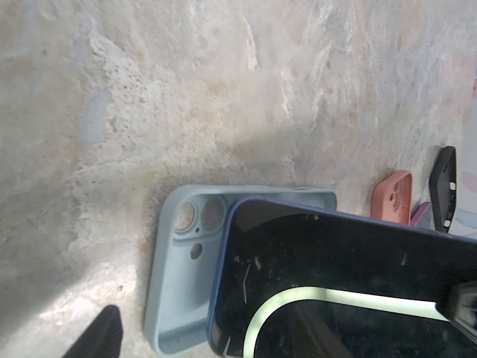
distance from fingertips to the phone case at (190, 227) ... 4.8 cm
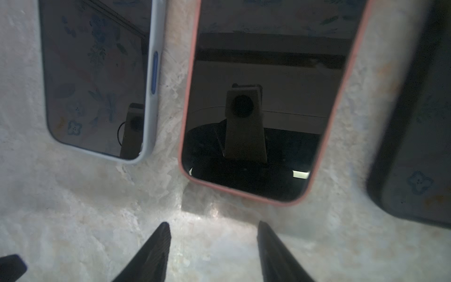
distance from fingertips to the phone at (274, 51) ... 9.7 cm
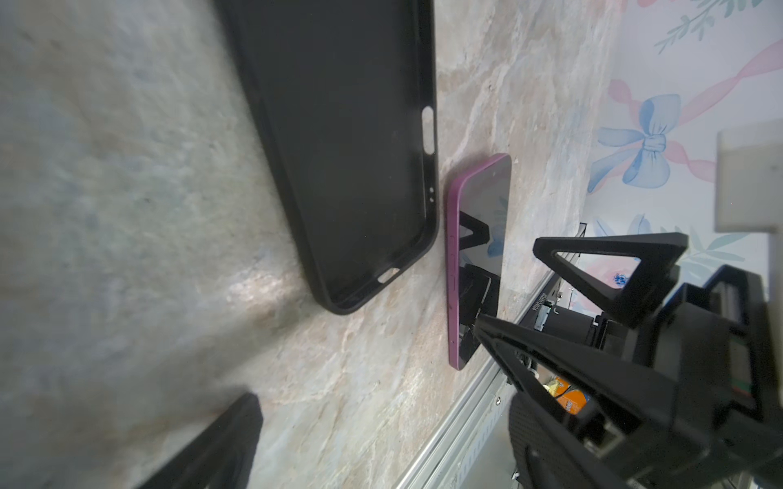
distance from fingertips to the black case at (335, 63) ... 10.9 cm
